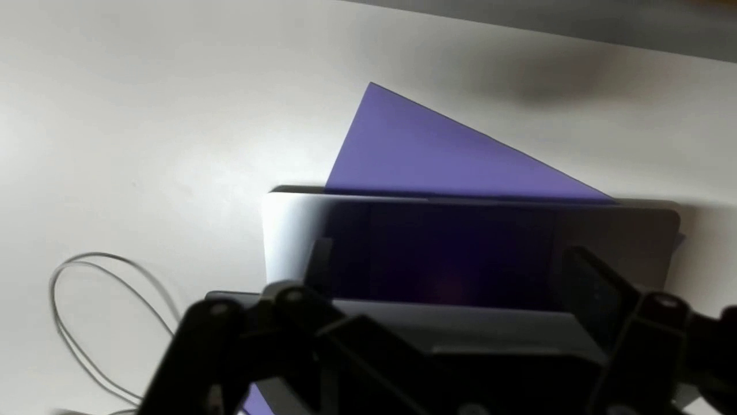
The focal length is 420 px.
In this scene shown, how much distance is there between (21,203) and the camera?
0.356 meters

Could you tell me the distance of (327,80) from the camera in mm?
300

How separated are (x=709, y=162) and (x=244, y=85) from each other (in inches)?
13.05

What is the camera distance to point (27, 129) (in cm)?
33.4

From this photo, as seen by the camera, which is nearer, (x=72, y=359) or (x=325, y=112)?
(x=325, y=112)

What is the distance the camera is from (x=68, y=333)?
393 mm

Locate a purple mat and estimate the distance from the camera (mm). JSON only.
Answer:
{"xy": [414, 144], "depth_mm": 308}

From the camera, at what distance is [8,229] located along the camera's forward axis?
1.198 feet

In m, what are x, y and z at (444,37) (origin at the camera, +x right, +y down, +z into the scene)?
(0.049, -0.116, 0.285)

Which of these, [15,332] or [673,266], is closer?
[673,266]

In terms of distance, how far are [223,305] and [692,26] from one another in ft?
1.060

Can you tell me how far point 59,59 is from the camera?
314 millimetres

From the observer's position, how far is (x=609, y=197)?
30.6 centimetres

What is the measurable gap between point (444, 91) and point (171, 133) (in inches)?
8.16

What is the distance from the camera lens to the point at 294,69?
300 mm

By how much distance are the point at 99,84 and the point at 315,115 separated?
0.166 metres

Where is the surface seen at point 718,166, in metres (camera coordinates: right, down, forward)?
(0.240, -0.030, 0.293)

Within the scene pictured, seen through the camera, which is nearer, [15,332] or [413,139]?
[413,139]
